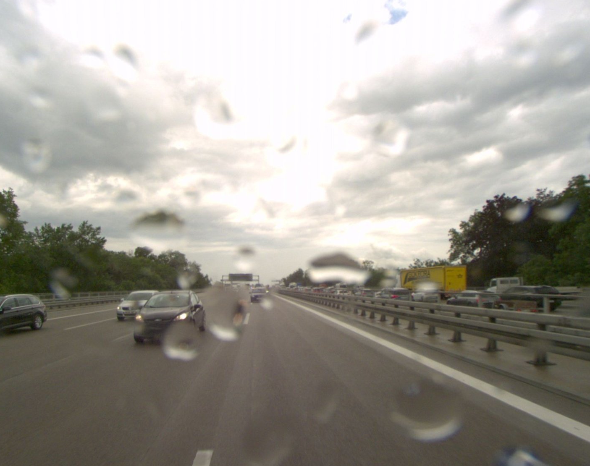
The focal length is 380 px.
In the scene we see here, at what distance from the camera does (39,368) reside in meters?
7.38

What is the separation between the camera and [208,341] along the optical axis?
1088cm

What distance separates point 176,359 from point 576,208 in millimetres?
58180

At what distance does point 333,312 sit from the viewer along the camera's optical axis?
813 inches

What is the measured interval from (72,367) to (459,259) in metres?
83.5

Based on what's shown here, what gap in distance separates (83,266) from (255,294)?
74.6ft

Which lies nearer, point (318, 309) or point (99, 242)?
point (318, 309)

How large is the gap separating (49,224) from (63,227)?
9.62 ft

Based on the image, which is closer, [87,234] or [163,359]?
[163,359]

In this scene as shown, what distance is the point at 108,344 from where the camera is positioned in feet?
35.0

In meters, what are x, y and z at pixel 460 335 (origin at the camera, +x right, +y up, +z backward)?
(3.46, -2.24, -8.25)

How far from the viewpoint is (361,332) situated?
12.3m

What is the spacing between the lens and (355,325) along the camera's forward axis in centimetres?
1415

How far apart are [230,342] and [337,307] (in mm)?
13517

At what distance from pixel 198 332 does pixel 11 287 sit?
3076cm

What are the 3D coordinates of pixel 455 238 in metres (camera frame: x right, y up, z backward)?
(32.18, -1.78, -82.05)

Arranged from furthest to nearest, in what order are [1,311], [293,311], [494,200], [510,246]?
[494,200], [510,246], [293,311], [1,311]

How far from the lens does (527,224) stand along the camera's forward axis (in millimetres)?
68951

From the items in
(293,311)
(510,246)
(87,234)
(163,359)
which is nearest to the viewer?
(163,359)

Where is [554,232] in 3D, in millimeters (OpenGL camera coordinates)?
(33306, -489, -53641)

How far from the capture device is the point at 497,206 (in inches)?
2682

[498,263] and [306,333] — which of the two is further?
[498,263]

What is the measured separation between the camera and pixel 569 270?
52.4 m
